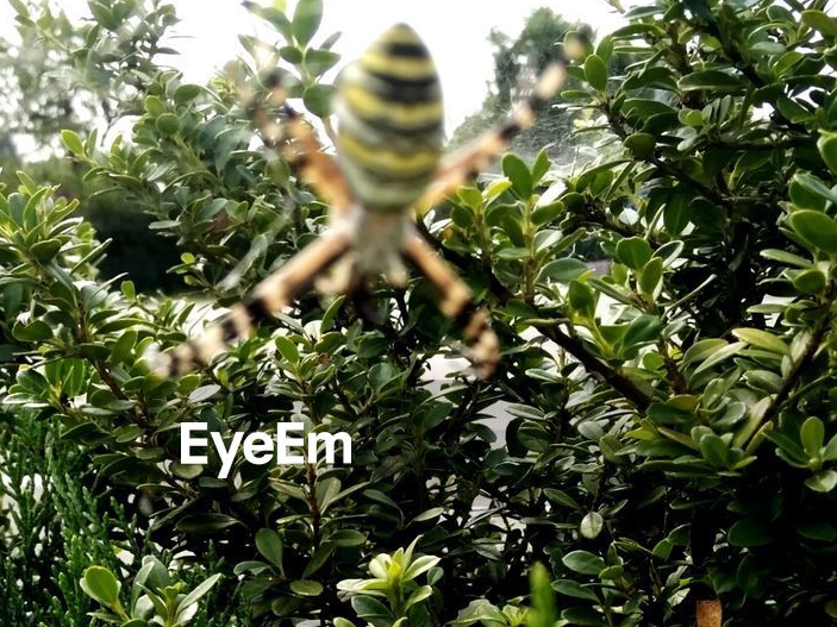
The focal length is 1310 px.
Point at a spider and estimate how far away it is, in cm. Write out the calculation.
Pixel: (373, 193)
Edges: (183, 372), (570, 50)
Size in the image = √((570 − 183)² + (372 − 50)²) = 503 px
Actual size ≈ 3.8 cm
Distance = focal length × actual size / size in the image = 1310 × 3.8 / 503 = 9.9 cm
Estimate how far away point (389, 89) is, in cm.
9.1
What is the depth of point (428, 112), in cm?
9.1
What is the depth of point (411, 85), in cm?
9.1
